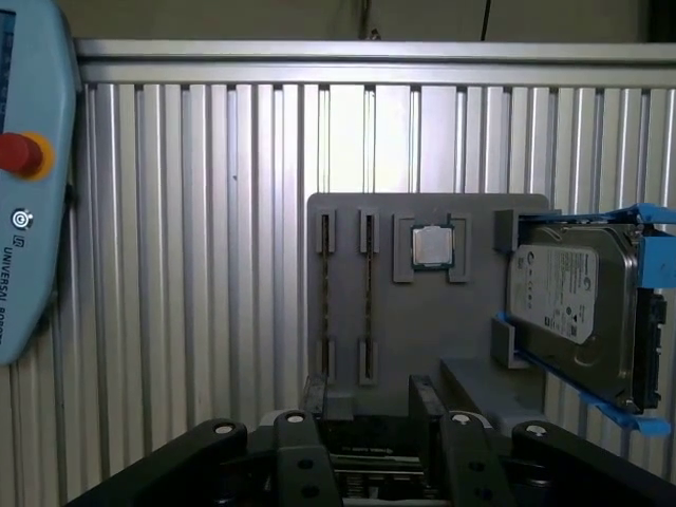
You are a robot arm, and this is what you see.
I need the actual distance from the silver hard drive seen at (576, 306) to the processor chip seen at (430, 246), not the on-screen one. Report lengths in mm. 120
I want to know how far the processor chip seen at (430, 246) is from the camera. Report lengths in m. 0.345
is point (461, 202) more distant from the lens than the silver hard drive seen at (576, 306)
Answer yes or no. Yes
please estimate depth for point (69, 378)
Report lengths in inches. 14.6
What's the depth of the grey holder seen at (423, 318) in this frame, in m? 0.361
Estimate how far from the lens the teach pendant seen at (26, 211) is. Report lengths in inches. 12.8
